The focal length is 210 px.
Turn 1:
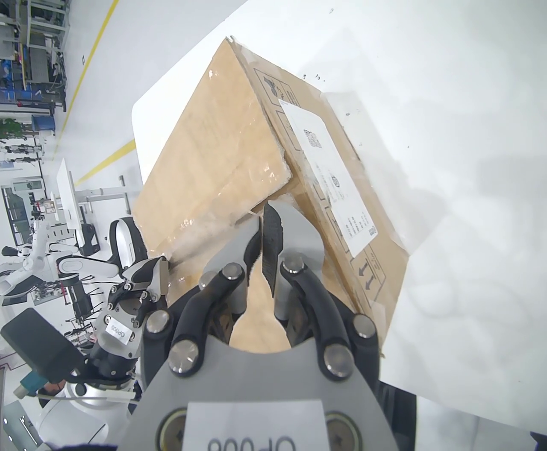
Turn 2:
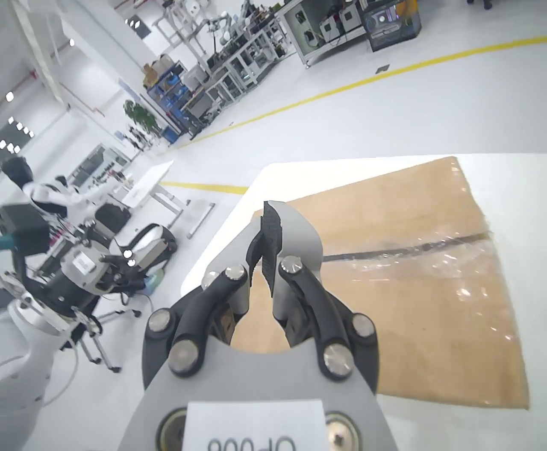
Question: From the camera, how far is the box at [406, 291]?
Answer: Roughly 0.183 m.

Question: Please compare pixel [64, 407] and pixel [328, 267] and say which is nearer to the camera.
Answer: Pixel [328, 267].

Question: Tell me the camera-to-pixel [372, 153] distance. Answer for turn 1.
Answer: Roughly 0.239 m.

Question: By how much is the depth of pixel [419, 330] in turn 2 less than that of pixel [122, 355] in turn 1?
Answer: 0.073 m.

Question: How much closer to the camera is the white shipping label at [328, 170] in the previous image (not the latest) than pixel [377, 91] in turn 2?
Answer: 1.569 m.

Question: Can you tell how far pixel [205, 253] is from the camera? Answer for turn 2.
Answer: Roughly 0.727 m.

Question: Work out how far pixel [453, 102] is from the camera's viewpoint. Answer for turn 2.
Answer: Roughly 1.197 m.

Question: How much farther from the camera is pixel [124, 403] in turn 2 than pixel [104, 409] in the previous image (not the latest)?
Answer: 1.113 m.

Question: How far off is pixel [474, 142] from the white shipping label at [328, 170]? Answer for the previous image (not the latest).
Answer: Roughly 0.152 m.

